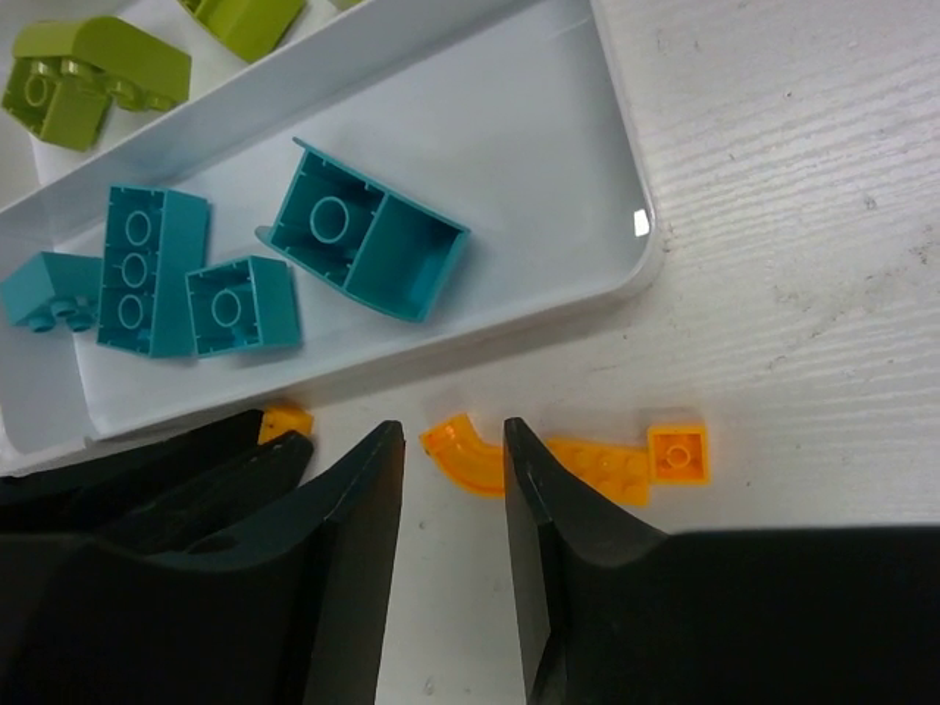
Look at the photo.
Input: Operator question: is the orange flat plate at [604, 463] to the gripper's left in this view?
(A) Yes (B) No
Output: B
Input: quick check: the small orange square at [676, 451] left or right of the tool tip
(A) right (B) left
Output: A
